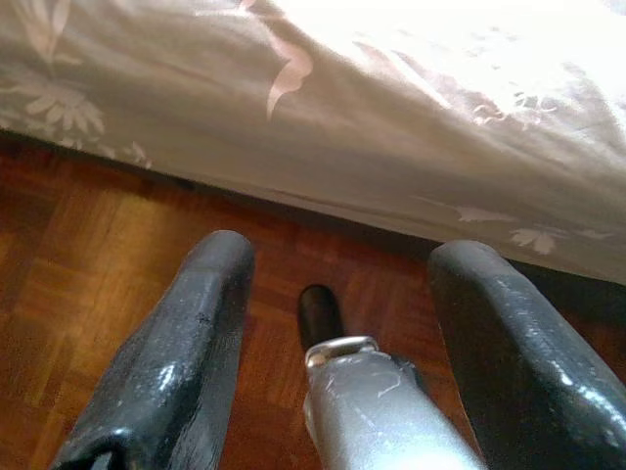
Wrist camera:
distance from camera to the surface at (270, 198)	44 centimeters.
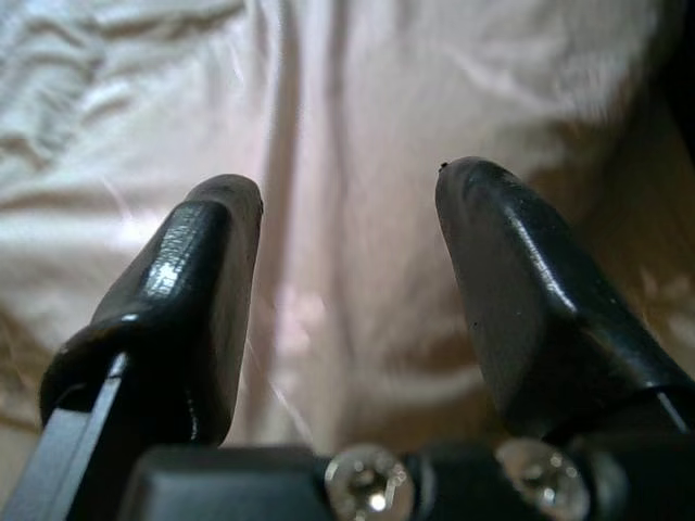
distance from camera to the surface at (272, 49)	34 centimeters.
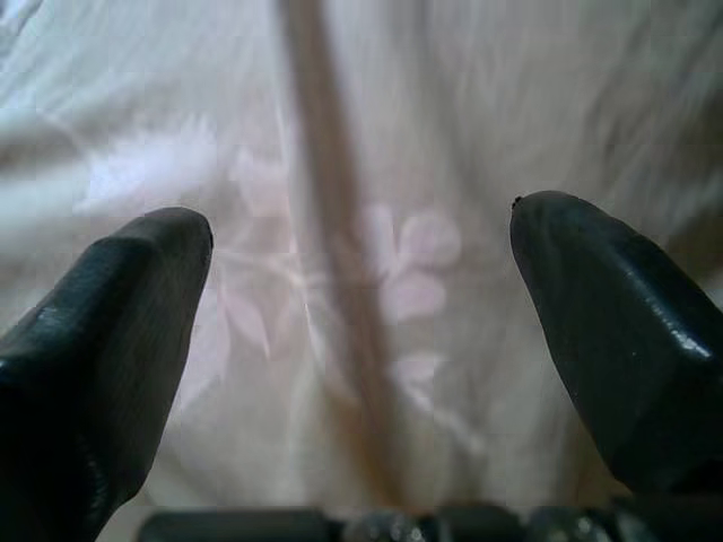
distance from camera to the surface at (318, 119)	14 centimeters.
